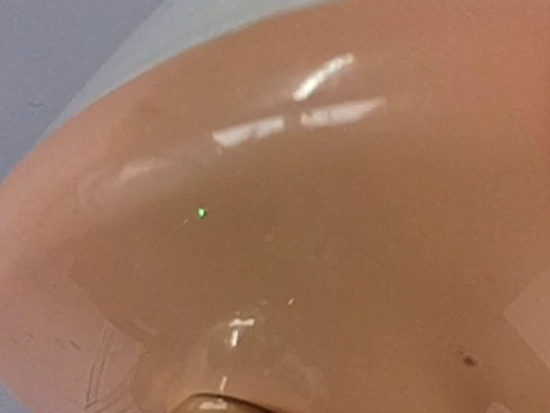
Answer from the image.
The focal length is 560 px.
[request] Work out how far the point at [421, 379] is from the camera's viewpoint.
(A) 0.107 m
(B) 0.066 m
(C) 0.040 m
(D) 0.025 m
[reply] (B)
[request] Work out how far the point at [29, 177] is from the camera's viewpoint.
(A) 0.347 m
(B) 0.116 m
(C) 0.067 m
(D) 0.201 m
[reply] (C)
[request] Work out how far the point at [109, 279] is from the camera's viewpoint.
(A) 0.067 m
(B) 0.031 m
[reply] (A)
